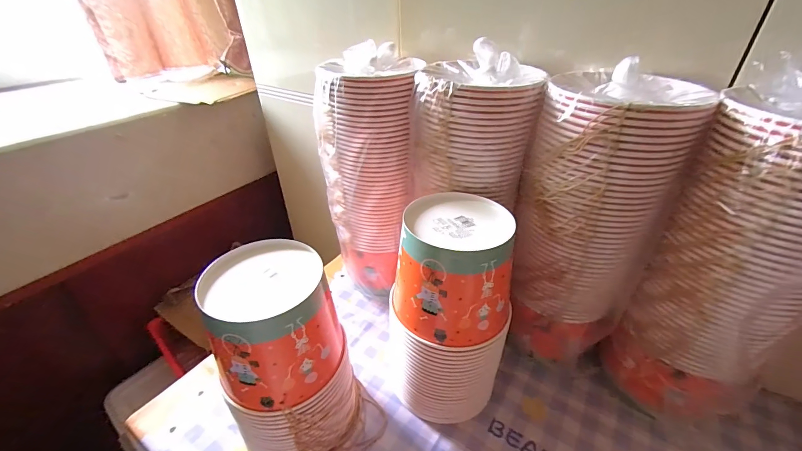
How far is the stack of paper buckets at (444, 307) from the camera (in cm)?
48.2
